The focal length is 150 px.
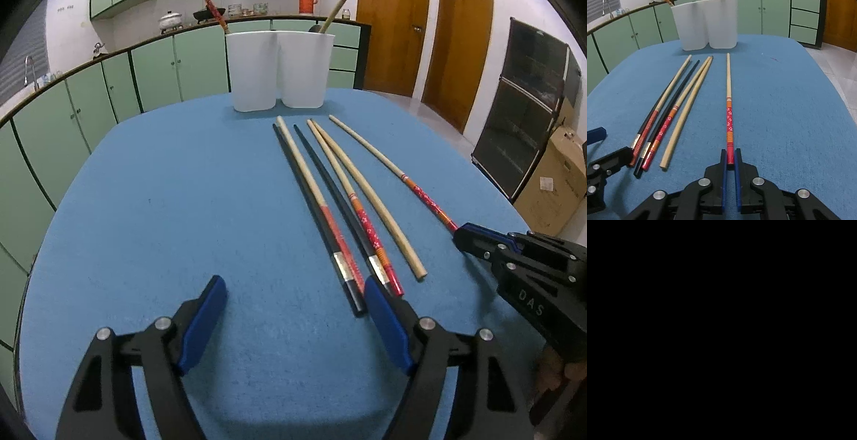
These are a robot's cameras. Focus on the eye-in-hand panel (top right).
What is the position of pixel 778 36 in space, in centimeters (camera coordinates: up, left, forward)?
(22.6, -16.9, 38.2)

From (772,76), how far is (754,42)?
177 millimetres

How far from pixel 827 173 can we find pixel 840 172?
16mm

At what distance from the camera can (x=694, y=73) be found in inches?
9.83

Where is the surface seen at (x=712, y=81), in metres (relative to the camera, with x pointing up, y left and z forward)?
(0.044, 0.015, 0.223)

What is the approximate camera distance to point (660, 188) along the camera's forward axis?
11.0cm

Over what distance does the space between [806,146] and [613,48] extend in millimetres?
1708

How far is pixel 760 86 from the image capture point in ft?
0.657

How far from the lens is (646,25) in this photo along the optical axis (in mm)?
1437

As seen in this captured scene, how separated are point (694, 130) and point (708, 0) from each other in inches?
10.32

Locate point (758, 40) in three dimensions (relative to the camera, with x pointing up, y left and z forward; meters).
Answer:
(0.188, -0.095, 0.354)

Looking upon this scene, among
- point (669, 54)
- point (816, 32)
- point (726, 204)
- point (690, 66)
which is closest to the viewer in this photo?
point (726, 204)

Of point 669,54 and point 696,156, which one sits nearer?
point 696,156

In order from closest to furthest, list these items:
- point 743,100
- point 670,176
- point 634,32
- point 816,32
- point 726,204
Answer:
1. point 726,204
2. point 670,176
3. point 743,100
4. point 634,32
5. point 816,32

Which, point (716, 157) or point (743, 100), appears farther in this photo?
point (743, 100)

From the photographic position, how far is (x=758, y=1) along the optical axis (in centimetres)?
143.5

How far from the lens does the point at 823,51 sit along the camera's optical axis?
60.63 inches

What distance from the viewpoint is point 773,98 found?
178mm

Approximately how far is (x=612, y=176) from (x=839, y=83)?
4.968ft

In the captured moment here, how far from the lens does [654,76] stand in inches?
10.55

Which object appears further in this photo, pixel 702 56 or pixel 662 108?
pixel 702 56

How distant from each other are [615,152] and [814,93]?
0.254 metres

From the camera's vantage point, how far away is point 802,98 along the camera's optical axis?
0.172m
